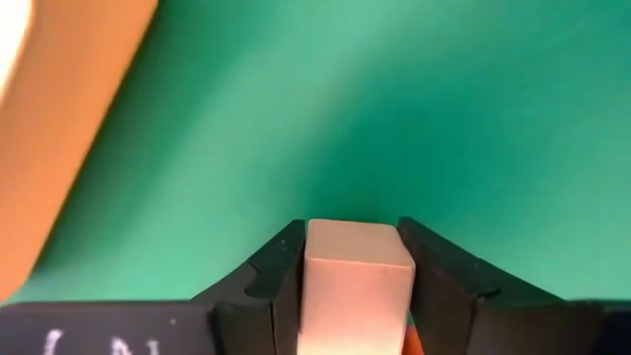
Query: Tell me which of the pale pink block located at (352, 286) and the spot at (335, 144) is more distant from the lens.
Result: The spot at (335, 144)
Query: Find the depth of the spot at (309, 17). Roughly is fine.
Result: 0.11 m
Query: In this picture, how far from the camera is the spot at (327, 83)? Roughly is fine.
Result: 0.11 m
Query: Is the spot at (170, 47) more in the foreground than the spot at (407, 229)? Yes or no?
Result: No
Query: What's the straight distance from the pale pink block located at (352, 286) over to the spot at (544, 162)? Roughly is fine.
Result: 0.08 m
Query: the depth at the spot at (544, 162)? Roughly is fine.
Result: 0.11 m
Query: If you measured straight from the spot at (407, 229) to the spot at (170, 47) with a ruler, what would you get? Roughly is fine.
Result: 0.10 m
